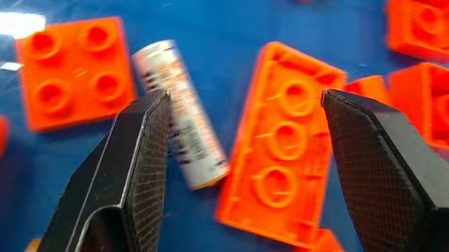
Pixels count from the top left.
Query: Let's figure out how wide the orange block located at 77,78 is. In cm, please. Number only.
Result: 3.2
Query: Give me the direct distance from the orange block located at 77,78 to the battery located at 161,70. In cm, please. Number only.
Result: 2.6
